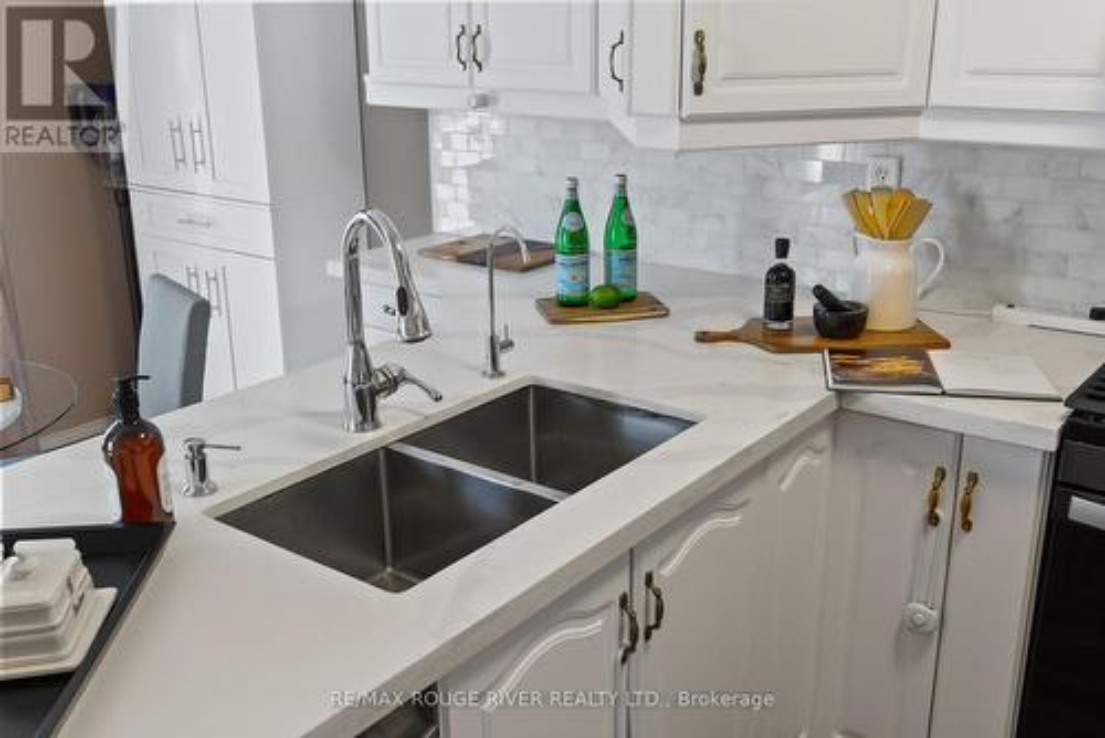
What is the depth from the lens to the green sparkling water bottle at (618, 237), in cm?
223.8
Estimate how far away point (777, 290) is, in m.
2.021
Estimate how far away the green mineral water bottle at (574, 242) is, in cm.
221.5
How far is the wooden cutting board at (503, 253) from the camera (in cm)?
270.3
